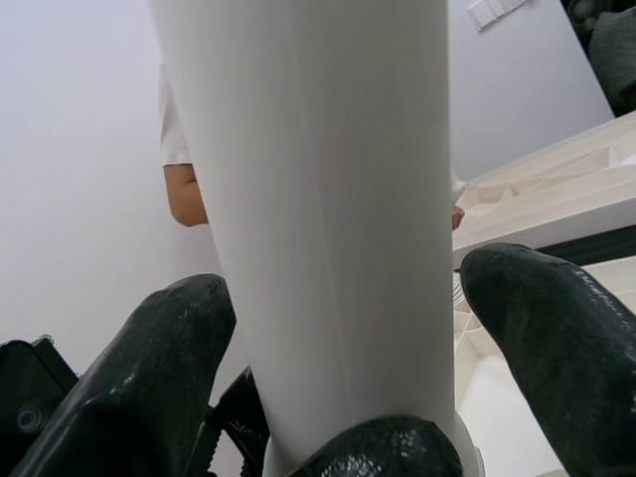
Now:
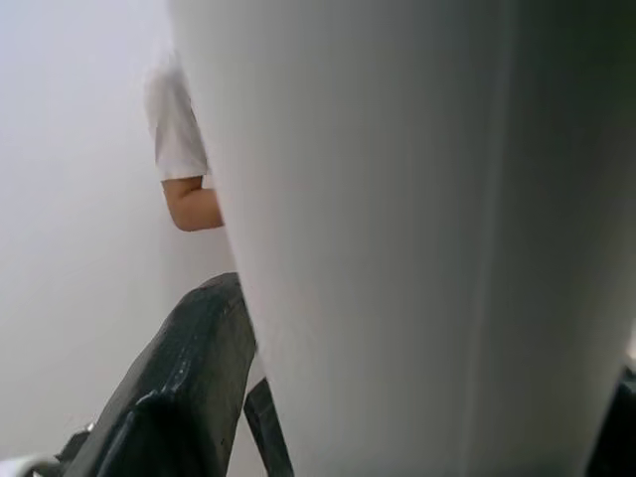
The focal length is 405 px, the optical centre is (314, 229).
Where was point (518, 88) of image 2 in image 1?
out of view
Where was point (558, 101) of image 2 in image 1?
out of view
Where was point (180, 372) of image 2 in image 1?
on the gripper
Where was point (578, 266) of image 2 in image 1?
out of view
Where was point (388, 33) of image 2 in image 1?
out of view
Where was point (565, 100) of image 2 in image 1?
out of view
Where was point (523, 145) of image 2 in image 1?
out of view
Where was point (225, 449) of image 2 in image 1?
on the gripper
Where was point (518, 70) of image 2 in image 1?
out of view
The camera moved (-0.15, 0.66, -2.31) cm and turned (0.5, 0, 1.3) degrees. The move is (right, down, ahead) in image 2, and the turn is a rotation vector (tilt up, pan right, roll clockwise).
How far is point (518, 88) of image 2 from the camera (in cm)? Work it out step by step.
Match in image 1: out of view, so can't triangulate
Depth ≈ 4.0 cm
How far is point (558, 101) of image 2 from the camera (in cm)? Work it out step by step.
Match in image 1: out of view, so can't triangulate
Depth ≈ 4.1 cm
